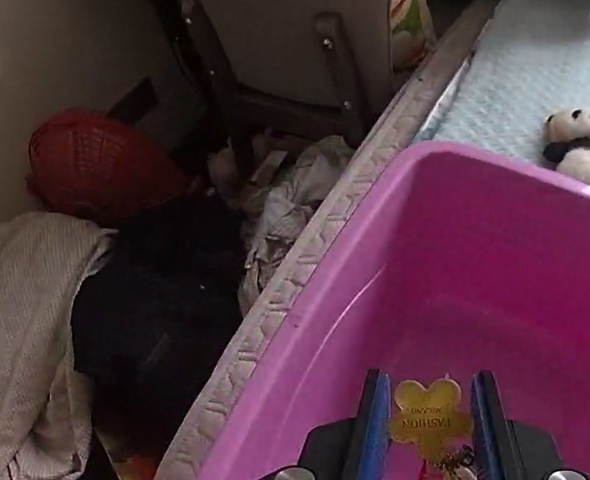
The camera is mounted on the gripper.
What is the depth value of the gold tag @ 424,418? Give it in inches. Approx. 5 in
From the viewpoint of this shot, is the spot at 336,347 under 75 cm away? Yes
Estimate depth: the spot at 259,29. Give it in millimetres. Approx. 745 mm
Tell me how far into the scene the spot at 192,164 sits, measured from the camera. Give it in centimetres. Approx. 135 cm
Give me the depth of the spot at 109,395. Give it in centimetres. Approx. 74 cm
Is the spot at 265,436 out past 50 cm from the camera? No
